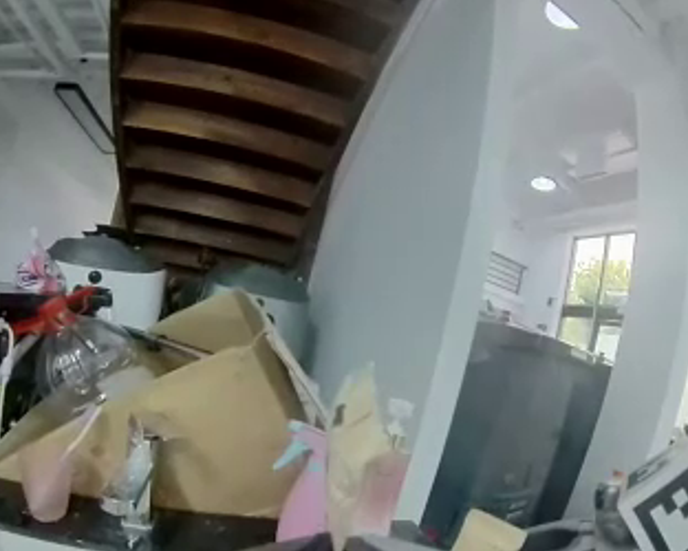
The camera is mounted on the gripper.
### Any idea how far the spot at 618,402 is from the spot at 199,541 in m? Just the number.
1.458

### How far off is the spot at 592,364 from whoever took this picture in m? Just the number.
1.108

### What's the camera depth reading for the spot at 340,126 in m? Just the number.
1.854

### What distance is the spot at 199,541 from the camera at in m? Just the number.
0.355

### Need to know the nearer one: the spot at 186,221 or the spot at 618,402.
spot at 618,402

